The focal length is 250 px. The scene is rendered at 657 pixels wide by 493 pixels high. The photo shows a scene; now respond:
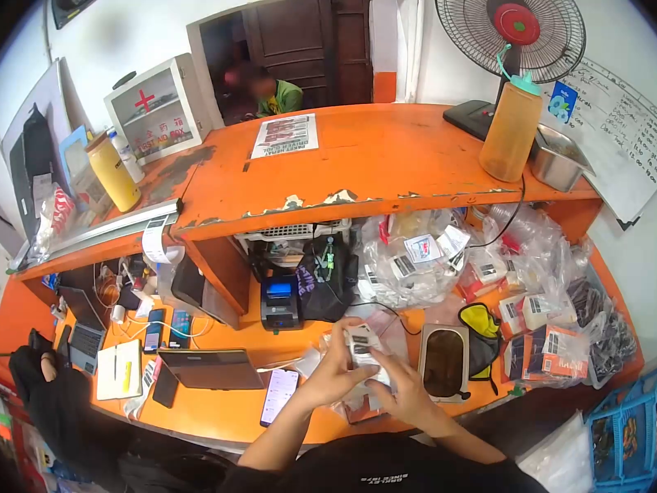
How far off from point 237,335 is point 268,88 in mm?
2111

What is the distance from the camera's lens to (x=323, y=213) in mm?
400

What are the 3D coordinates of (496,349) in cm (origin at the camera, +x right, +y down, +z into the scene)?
(44.9, 27.3, 52.4)

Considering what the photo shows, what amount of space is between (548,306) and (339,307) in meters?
0.598

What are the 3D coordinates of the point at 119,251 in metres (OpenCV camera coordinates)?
(-0.465, 0.005, 0.417)

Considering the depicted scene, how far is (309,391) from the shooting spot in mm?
298

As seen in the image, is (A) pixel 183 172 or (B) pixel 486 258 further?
(B) pixel 486 258

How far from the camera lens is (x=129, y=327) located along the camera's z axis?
71.5cm

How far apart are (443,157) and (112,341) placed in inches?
49.25

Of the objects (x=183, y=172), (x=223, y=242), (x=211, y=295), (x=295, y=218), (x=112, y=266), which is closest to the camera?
(x=295, y=218)

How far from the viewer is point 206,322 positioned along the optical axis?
0.700m

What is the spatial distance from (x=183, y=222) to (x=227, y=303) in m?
0.321

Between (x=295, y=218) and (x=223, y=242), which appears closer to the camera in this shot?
(x=295, y=218)

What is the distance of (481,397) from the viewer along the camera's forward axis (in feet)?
1.501

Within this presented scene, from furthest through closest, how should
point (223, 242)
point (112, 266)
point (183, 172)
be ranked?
point (112, 266)
point (223, 242)
point (183, 172)

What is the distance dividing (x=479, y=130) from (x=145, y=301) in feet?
4.059

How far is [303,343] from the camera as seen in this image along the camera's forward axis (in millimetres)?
652

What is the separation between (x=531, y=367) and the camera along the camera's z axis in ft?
1.279

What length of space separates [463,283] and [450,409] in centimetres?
35.8

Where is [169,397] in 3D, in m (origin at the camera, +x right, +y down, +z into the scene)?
(-0.469, 0.430, 0.525)

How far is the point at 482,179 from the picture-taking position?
422mm

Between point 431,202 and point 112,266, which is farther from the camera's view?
point 112,266

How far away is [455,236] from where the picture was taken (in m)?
0.507
